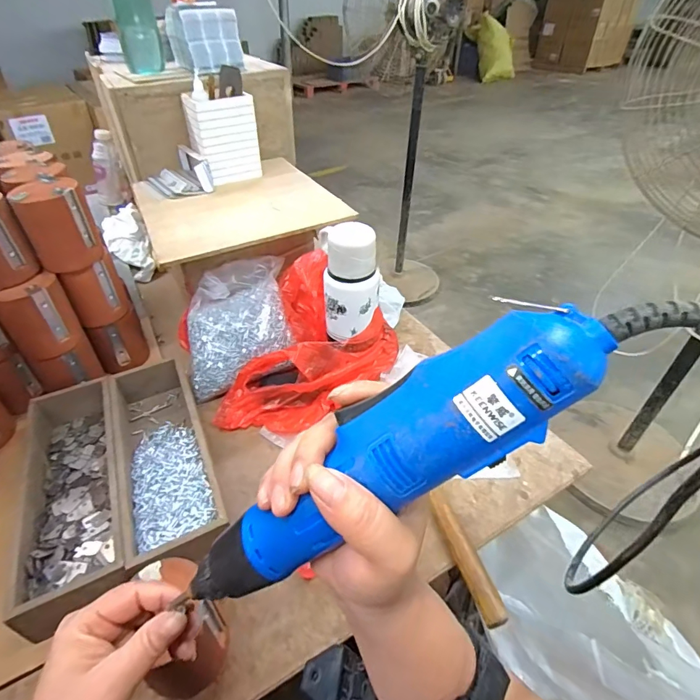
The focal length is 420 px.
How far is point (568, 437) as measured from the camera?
4.414 feet

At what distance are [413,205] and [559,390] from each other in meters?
2.589

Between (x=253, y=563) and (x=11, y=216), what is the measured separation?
495 mm

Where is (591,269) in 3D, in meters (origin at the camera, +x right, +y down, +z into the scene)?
(1.196, -0.412, 2.156)

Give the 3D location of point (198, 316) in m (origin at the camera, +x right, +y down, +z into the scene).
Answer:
(-0.227, -0.052, 0.618)

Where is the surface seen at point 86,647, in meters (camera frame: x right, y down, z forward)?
(-0.152, 0.170, 0.249)

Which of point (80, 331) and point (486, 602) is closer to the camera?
point (486, 602)

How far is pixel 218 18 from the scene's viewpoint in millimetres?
682

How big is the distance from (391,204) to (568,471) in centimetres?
237.5

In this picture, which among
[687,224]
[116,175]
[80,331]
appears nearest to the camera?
[80,331]

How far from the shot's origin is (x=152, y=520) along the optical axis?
449mm

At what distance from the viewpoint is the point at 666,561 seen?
121.1 centimetres

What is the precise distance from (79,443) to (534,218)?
252.4cm

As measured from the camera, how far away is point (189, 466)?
1.633ft

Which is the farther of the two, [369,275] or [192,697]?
[369,275]

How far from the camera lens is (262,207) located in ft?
2.156

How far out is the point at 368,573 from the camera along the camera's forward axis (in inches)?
7.51

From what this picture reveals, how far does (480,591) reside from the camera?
44.5cm

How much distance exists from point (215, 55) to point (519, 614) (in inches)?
39.05

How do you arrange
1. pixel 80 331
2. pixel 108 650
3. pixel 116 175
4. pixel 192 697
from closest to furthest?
pixel 108 650 < pixel 192 697 < pixel 80 331 < pixel 116 175

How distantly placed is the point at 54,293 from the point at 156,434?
22.0 cm

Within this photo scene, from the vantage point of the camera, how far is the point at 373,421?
7.66 inches

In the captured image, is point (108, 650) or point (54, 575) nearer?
point (108, 650)
